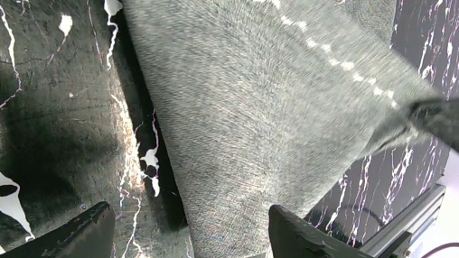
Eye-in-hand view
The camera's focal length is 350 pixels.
In this image, the cloth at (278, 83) sits on the gripper's right.
The along-axis distance from the fingertips to the cloth works out to 7.3 centimetres.
